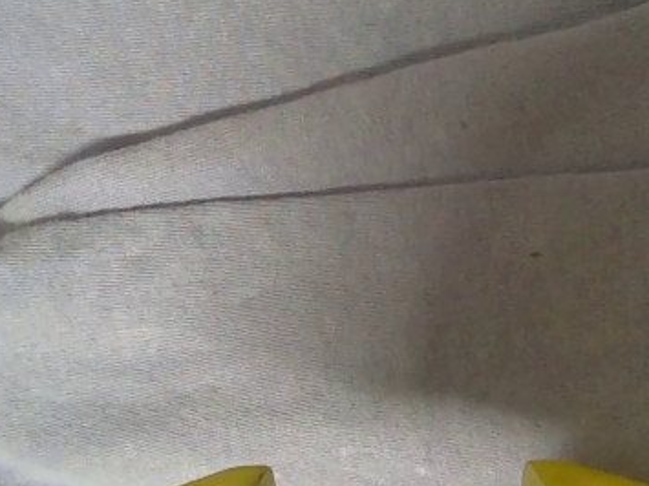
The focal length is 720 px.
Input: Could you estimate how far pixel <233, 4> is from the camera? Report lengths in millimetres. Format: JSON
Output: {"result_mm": 108}
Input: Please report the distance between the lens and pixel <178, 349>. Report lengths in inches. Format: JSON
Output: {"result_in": 5}
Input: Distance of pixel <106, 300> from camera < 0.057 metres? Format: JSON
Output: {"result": false}
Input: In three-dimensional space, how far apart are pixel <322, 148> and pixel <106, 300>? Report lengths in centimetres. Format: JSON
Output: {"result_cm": 5}
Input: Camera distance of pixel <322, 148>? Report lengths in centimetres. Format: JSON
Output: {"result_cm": 10}
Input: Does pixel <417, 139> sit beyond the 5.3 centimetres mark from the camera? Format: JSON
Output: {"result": true}
